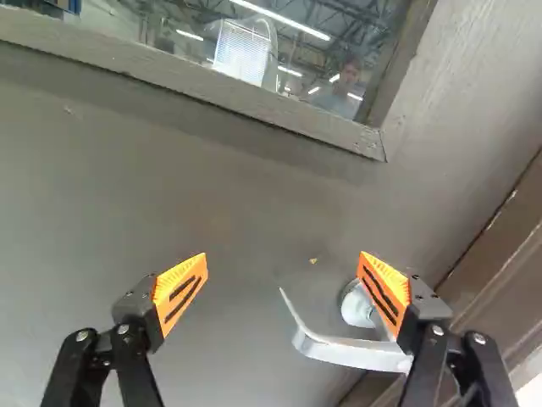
Operator: Calculate the distance from the spot at pixel 194,313 to the spot at pixel 195,172. Report lengths in m. Just the number.
Robot: 0.164
Operator: How far are the spot at pixel 268,335 and the spot at pixel 124,183 from each other in m? Just the number.
Robot: 0.230
Operator: What's the camera's distance to the spot at pixel 195,172 in m? Just the number.
Robot: 0.169
Operator: Along the camera's depth axis, how much farther is the spot at pixel 194,313 than the spot at pixel 63,226 in m? Just the number.
Robot: 0.049
Operator: From this vantage point, how far off is the spot at pixel 268,335 in m? Just the number.
Robot: 0.254
Operator: What's the length of the vector from the spot at pixel 88,387 to the spot at pixel 237,41 in m? Just the number.
Robot: 0.212
Operator: Could you figure out which of the spot at pixel 124,183 and the spot at pixel 88,387 is farther away?
Robot: spot at pixel 124,183
